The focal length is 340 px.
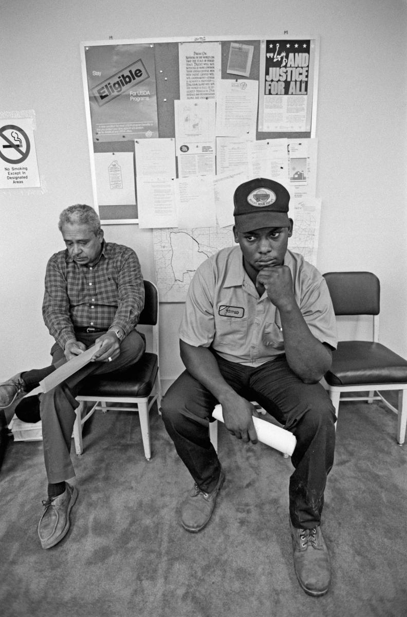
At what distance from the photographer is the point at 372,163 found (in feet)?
6.97

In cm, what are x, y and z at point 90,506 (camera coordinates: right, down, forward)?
(-50, 88, 150)

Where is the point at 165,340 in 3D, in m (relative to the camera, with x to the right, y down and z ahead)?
(-0.27, 0.23, 2.43)

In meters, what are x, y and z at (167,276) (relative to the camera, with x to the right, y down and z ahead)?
(-0.24, -0.21, 2.29)

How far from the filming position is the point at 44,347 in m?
2.44

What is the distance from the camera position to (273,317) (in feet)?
4.79

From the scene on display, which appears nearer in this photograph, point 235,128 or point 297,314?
point 297,314

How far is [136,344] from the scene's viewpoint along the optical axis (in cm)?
175

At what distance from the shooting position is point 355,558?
1.24 m

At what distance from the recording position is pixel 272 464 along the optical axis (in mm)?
1739

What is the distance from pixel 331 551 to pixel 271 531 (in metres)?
0.23

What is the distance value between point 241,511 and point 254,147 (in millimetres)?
1966

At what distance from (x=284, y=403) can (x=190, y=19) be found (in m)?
2.15

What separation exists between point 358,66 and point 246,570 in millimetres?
2611

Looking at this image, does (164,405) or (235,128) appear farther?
(235,128)

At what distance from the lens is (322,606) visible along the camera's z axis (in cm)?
110

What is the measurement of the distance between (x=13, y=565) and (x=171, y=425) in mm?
754

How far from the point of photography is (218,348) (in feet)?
5.10

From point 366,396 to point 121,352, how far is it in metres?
1.73

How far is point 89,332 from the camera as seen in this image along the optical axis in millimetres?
1901

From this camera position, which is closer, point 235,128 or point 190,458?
point 190,458
